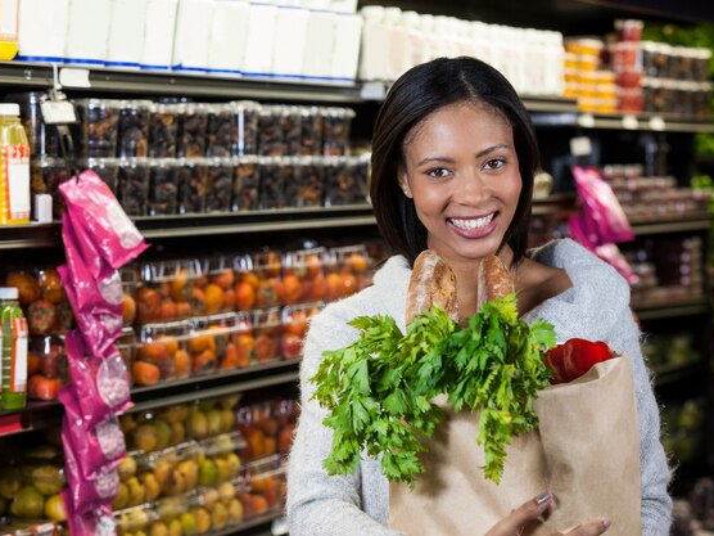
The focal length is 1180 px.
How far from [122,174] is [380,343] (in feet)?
7.31

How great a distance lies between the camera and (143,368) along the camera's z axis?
3678 mm

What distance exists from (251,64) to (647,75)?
299cm

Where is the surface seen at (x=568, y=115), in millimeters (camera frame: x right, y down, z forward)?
(968, -700, 5382)

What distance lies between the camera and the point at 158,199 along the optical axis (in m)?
3.68

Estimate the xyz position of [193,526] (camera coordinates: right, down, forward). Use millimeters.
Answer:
(-545, 859, 3915)

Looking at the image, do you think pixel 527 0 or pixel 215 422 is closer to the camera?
pixel 215 422

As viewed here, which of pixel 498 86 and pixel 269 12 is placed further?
pixel 269 12

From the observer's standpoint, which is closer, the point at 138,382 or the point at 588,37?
the point at 138,382

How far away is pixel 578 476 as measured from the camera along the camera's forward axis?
150 centimetres

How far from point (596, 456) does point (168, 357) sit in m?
2.45

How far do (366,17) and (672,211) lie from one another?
273cm

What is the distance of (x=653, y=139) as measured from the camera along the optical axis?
21.9ft

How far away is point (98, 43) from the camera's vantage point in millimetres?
3348

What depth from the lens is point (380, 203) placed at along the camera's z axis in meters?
2.11

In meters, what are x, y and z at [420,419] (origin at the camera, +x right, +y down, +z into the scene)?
(0.08, 0.19, 1.46)

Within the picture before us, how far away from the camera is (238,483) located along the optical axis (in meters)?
4.18

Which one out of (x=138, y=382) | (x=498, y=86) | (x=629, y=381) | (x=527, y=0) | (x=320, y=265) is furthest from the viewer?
(x=527, y=0)

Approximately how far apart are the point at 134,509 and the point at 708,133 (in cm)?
447

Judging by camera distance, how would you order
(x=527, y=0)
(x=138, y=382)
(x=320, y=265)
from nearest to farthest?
(x=138, y=382)
(x=320, y=265)
(x=527, y=0)

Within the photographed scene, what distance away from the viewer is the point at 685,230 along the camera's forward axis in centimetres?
683

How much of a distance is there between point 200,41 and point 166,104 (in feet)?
0.74

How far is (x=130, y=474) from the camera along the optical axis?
371 centimetres
